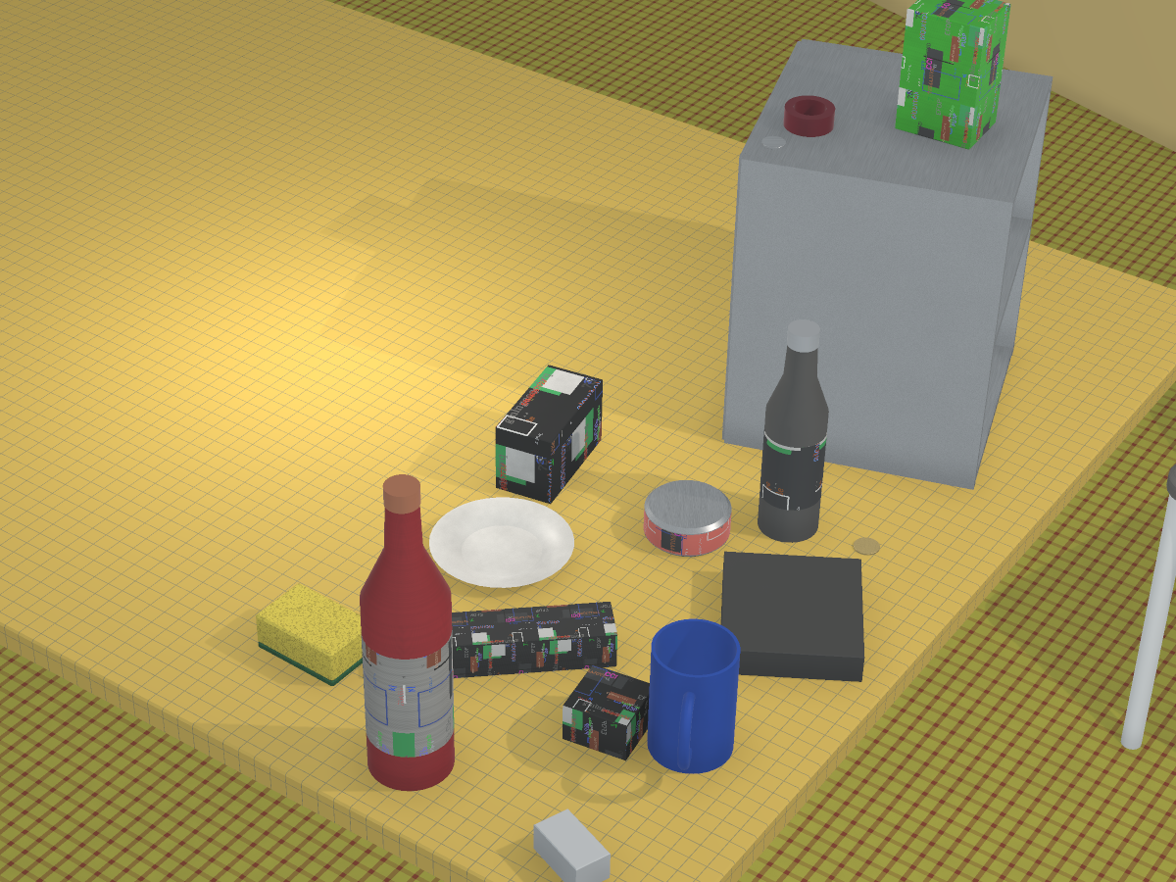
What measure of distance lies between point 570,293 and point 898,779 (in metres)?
0.96

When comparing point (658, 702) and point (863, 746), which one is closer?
point (658, 702)

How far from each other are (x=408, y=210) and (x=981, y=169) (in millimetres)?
815

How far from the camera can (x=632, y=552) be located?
2.38m

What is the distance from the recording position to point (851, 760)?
3366mm

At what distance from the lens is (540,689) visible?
7.291ft

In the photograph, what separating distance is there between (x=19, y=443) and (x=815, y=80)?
88.8 centimetres

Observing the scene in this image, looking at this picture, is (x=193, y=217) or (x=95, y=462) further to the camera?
(x=193, y=217)

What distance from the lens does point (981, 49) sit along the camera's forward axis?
7.527ft

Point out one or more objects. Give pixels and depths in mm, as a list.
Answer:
- box (533,639): 2217 mm

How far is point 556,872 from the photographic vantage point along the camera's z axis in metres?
2.04

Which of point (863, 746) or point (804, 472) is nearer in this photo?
point (804, 472)

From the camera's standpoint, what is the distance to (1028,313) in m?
2.74

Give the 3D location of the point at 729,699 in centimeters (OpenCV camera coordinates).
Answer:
(12.1, 22.1, 210.5)

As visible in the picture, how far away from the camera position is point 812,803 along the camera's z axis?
129.87 inches

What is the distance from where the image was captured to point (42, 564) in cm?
235.3

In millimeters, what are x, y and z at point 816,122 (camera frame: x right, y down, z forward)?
(220, -307, 2364)

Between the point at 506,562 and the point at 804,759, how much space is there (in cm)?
37.6
